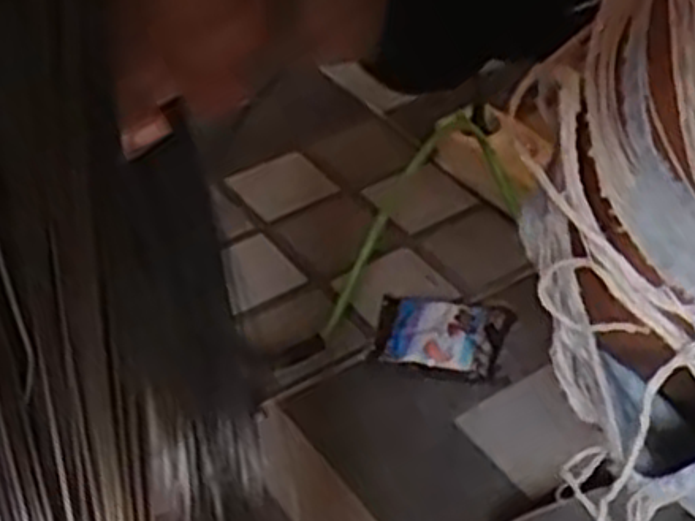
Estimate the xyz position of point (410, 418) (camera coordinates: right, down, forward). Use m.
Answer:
(0.042, 0.102, 0.706)

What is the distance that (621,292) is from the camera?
242 millimetres

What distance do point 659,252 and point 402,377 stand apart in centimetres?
50.7

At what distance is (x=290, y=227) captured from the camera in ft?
2.937

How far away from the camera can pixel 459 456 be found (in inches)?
27.10

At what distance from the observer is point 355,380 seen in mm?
752

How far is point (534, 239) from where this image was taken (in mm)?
281

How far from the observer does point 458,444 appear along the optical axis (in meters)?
0.695

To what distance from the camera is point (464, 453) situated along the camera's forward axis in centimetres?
69.0

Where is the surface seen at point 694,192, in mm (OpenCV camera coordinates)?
(71, -14, 224)

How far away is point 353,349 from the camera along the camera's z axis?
0.777 meters

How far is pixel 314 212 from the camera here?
35.60 inches

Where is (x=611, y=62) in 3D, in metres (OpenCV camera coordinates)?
(0.058, -0.042, 0.239)

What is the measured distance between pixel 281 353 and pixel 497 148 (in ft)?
0.879
